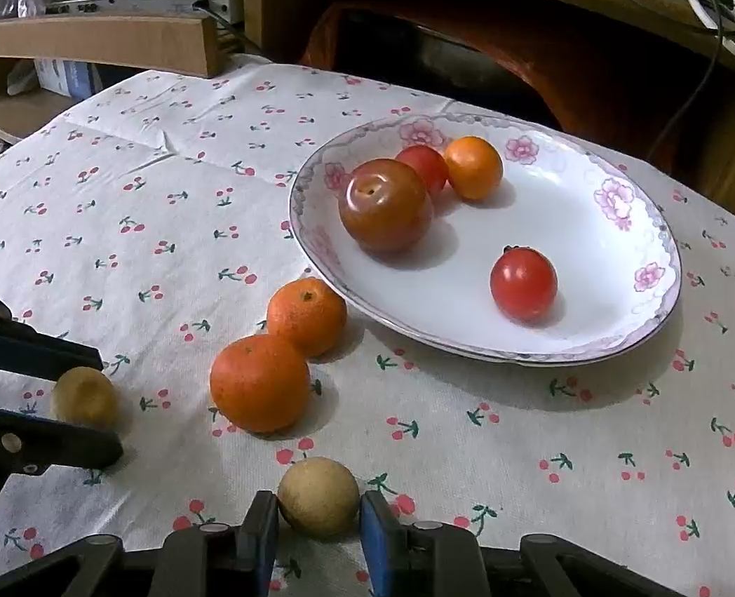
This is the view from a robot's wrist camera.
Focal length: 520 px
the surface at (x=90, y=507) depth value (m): 0.155
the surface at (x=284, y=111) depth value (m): 0.362
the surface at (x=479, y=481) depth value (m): 0.170
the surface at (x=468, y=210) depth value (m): 0.269
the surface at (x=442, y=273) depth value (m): 0.236
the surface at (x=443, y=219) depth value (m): 0.263
